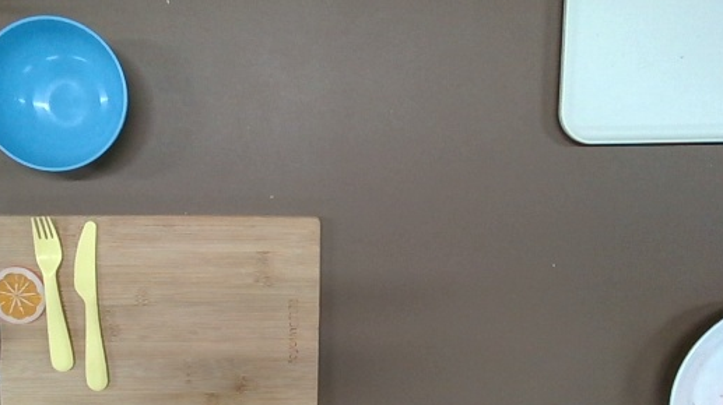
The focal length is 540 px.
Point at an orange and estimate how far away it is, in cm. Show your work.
Position in the image: (17, 288)
Endpoints: (16, 267), (16, 323)
Apparent size = 323 - 267 = 56 px
Real size ~ 5.7 cm
Distance from the camera = focal length * real size / apparent size = 540 * 5.7 / 56 = 55.0 cm
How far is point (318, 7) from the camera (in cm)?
53.0
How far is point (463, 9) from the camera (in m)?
0.536
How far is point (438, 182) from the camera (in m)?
0.559
